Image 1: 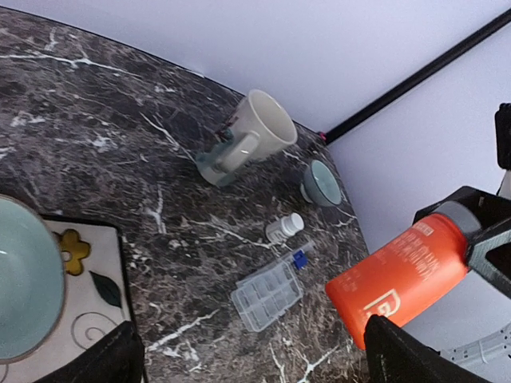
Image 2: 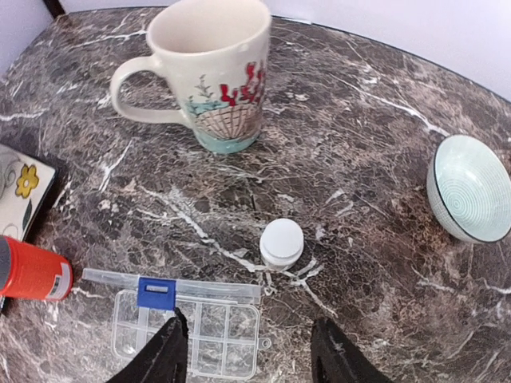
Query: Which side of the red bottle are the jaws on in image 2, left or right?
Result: right
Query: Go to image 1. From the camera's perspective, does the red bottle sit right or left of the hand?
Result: right
